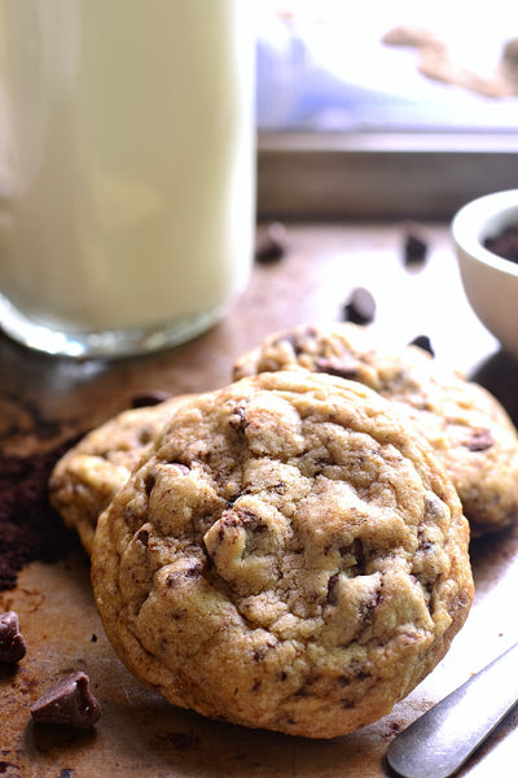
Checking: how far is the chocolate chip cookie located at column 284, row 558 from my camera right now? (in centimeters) Approximately 28 centimeters.
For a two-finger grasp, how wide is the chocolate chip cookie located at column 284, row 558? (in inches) Approximately 3 inches.
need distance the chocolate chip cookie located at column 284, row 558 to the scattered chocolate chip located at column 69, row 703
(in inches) Approximately 2 inches.
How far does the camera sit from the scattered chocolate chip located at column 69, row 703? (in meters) Approximately 0.28 meters.
